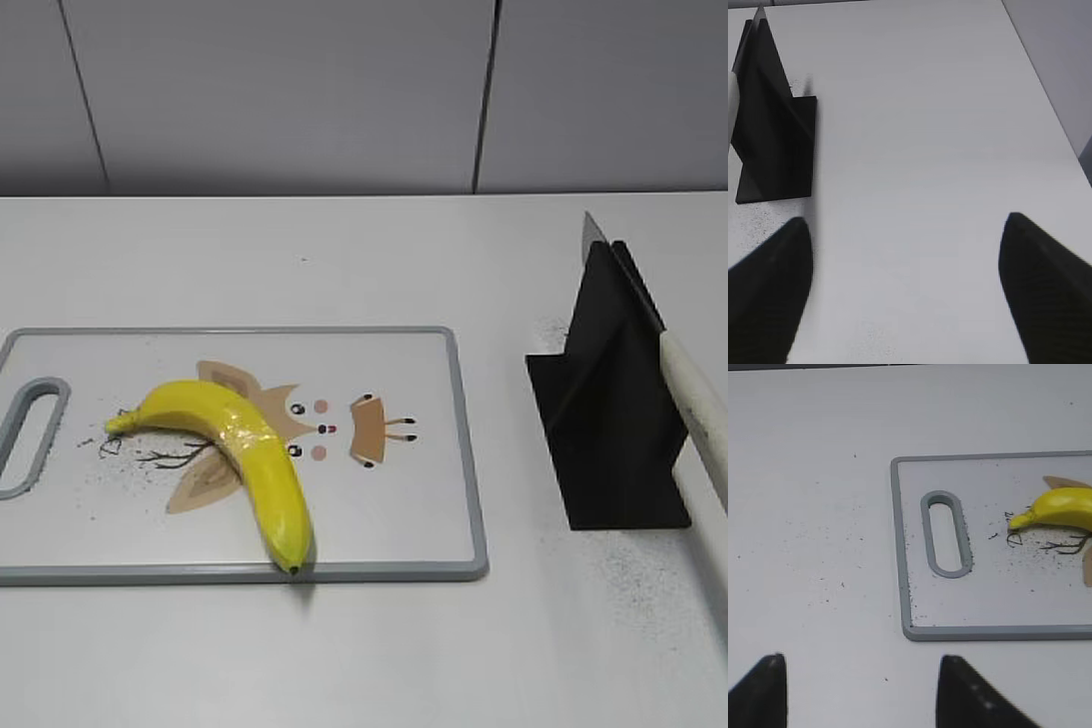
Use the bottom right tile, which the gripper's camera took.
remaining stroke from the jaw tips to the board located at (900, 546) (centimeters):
31.0
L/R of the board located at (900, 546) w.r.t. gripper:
right
